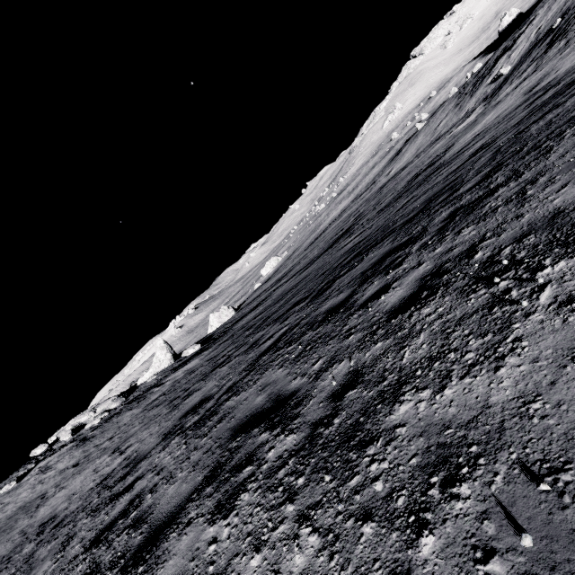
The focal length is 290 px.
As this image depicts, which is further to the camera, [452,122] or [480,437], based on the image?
[452,122]

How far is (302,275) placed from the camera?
17688 mm

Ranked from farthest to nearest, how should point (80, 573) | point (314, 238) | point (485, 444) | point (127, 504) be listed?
point (314, 238), point (127, 504), point (80, 573), point (485, 444)

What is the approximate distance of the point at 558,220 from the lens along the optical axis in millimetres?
2676

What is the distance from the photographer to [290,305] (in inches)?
403

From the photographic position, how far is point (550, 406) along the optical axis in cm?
140

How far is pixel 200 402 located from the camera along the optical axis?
23.4 ft

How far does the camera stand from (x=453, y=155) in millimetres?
14305

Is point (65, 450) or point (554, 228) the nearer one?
point (554, 228)

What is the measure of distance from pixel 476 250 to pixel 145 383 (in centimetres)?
2175

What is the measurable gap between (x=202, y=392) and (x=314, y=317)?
4221 mm

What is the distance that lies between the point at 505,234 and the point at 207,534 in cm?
420

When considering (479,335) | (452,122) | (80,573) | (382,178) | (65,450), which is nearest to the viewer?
(479,335)

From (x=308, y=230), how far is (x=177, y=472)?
77.0 metres

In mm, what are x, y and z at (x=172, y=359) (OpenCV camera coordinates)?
(-8647, 5460, 21703)

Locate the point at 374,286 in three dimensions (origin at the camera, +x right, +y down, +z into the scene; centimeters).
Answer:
(151, -2, 502)

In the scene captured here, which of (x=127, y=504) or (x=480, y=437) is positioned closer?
(x=480, y=437)

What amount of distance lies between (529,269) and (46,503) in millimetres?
14641

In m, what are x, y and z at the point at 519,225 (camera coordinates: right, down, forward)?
(2.51, -0.67, 3.11)

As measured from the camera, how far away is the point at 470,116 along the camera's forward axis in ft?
82.1

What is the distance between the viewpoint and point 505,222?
11.3 ft

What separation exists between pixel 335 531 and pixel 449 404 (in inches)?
40.1

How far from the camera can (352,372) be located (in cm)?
305
